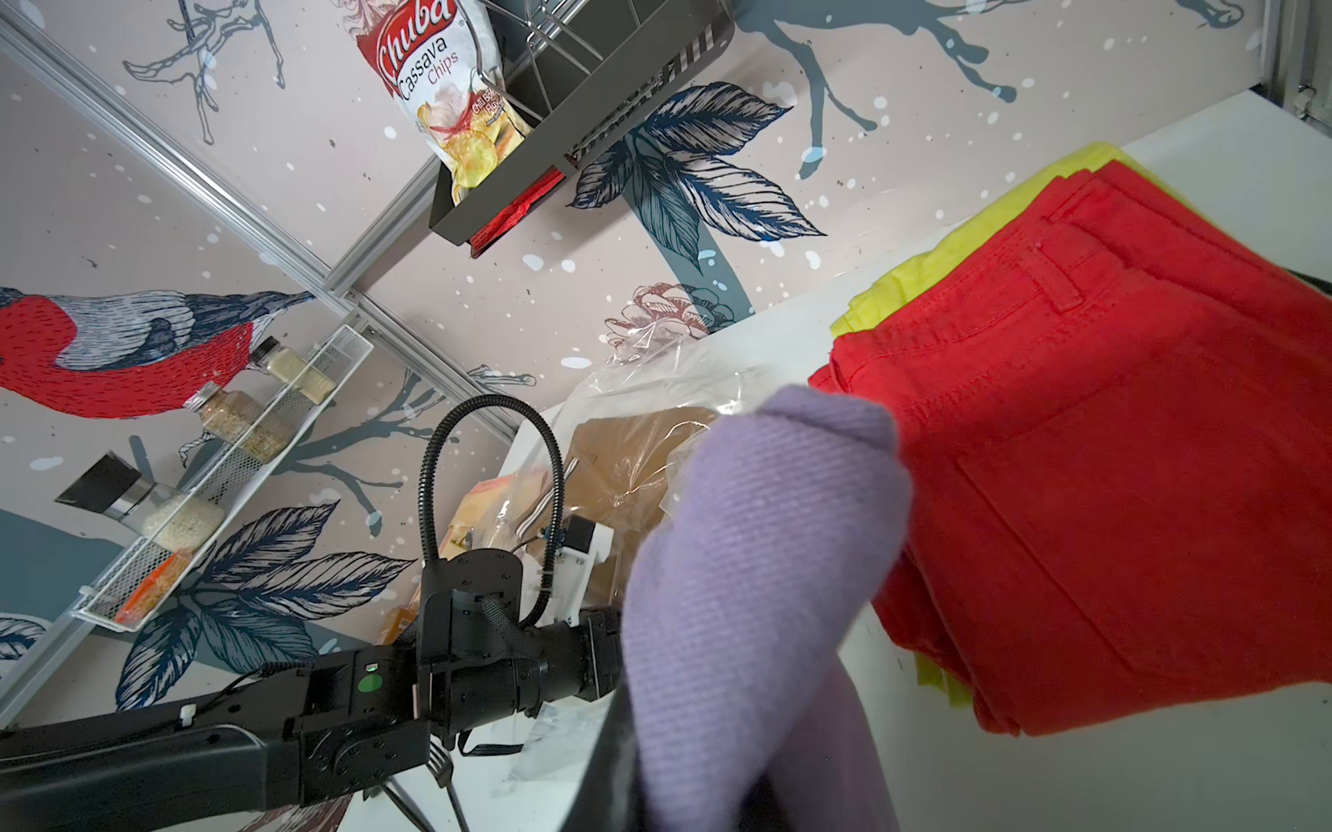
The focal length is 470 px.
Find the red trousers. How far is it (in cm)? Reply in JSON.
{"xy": [1103, 383], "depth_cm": 25.1}
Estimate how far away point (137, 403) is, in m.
0.637
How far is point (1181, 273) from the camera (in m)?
0.247
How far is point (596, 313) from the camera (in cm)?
84.0
